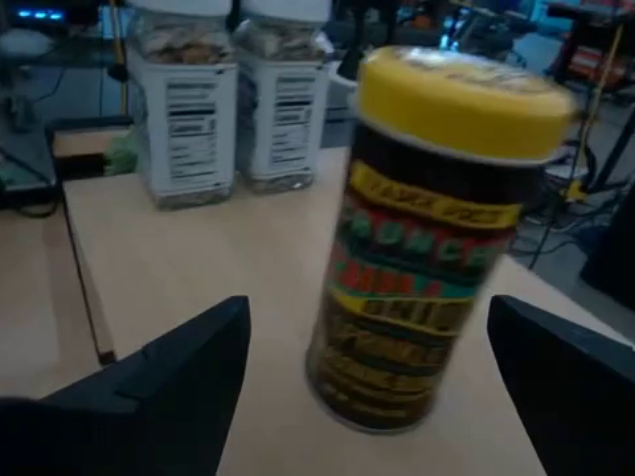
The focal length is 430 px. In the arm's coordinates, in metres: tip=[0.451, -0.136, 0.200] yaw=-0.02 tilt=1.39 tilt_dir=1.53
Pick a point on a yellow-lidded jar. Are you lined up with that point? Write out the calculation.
Yellow-lidded jar: at (433, 238)
Where the gripper would land, going straight down: (340, 444)
Offset right in the image ≈ 0.012 m
Offset up in the image ≈ 0.006 m
Image right, in the arm's axes = (cos(yaw), sin(yaw)) = (cos(-0.02), sin(-0.02)) = (1.000, -0.020)
Image up, in the arm's axes = (-sin(yaw), cos(yaw)) = (0.020, 1.000)
Move = offset right × image right + offset up × image up = 0.012 × (1.000, -0.020) + 0.006 × (0.020, 1.000) = (0.012, 0.006) m
Target = tip + move = (0.451, -0.136) + (0.012, 0.006) = (0.463, -0.130) m
Distance to move = √(0.012² + 0.006²) = 0.013 m
Lined up (within 0.02 m)? 0.013 < 0.02, so yes
